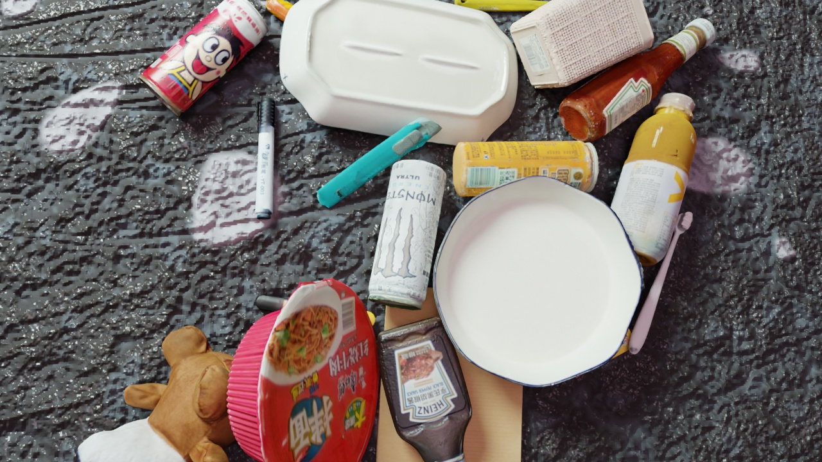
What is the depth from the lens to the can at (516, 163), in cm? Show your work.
Edge pixels: (452, 169), (598, 168)
Actual size across the view ≈ 15.6 cm
Size in the image = √((598 - 452)² + (169 - 168)²) = 146 px
Focal length ≈ 590 px
Distance from the camera = focal length · actual size / size in the image = 590 · 15.6 / 146 = 63.0 cm
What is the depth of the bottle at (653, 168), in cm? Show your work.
Edge pixels: (688, 96), (639, 260)
Actual size across the view ≈ 18.6 cm
Size in the image = √((688 - 639)² + (260 - 96)²) = 171 px
Distance from the camera = focal length · actual size / size in the image = 590 · 18.6 / 171 = 64.2 cm
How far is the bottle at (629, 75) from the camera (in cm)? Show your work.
Edge pixels: (566, 130), (715, 28)
Actual size across the view ≈ 20.3 cm
Size in the image = √((715 - 566)² + (130 - 28)²) = 181 px
Distance from the camera = focal length · actual size / size in the image = 590 · 20.3 / 181 = 66.2 cm
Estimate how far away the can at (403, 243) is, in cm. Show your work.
Edge pixels: (421, 160), (394, 306)
Actual size across the view ≈ 15.2 cm
Size in the image = √((421 - 394)² + (306 - 160)²) = 148 px
Distance from the camera = focal length · actual size / size in the image = 590 · 15.2 / 148 = 60.6 cm
